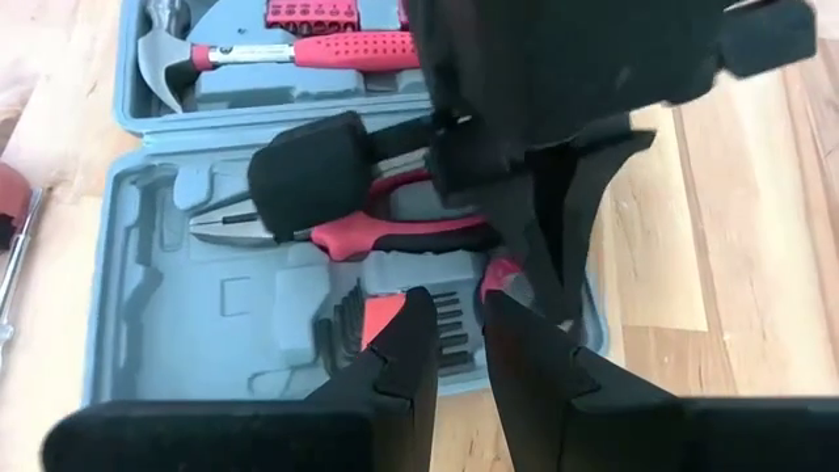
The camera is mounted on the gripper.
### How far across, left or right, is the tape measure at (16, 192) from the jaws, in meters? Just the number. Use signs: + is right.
-0.193

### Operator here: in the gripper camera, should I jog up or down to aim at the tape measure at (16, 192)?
up

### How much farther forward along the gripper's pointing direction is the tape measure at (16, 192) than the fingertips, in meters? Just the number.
0.088

